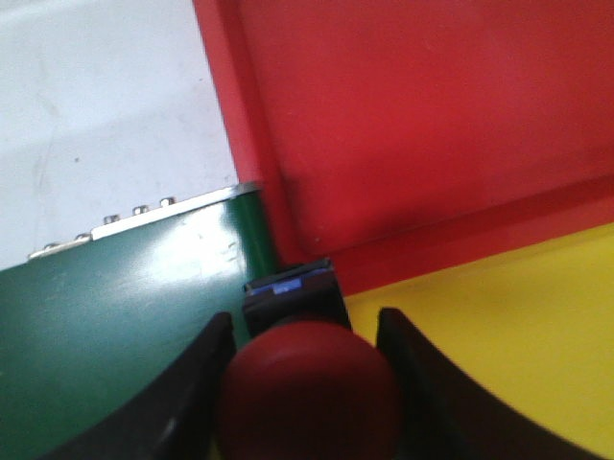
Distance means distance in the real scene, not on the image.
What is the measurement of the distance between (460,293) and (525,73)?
0.462 feet

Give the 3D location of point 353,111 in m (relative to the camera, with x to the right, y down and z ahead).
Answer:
(0.031, -0.067, 0.292)

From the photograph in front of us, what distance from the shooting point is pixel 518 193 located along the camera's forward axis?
0.288 m

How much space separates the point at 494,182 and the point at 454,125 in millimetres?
43

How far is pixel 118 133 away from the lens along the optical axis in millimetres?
292

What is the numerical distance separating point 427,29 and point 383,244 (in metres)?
0.137

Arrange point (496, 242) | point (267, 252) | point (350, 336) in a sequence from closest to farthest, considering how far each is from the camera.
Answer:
1. point (350, 336)
2. point (267, 252)
3. point (496, 242)

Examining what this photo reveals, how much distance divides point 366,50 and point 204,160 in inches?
4.78

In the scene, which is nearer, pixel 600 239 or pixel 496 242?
pixel 496 242

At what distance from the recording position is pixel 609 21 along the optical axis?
0.957 ft

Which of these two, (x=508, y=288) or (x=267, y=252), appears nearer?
(x=267, y=252)

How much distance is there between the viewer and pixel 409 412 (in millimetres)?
87

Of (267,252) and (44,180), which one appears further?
(44,180)

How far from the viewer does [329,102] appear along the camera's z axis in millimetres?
293

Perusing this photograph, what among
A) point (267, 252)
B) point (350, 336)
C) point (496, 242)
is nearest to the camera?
point (350, 336)

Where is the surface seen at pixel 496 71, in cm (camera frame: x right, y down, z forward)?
(11.8, -9.1, 29.3)

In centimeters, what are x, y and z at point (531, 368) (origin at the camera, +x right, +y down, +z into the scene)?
(13.7, 9.0, 28.8)

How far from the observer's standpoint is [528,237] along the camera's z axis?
0.258 m

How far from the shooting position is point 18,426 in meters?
0.220

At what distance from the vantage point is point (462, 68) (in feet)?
0.963

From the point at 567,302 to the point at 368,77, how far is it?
0.183 meters

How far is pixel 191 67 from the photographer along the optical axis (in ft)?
0.965

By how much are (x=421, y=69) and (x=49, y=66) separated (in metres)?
0.229
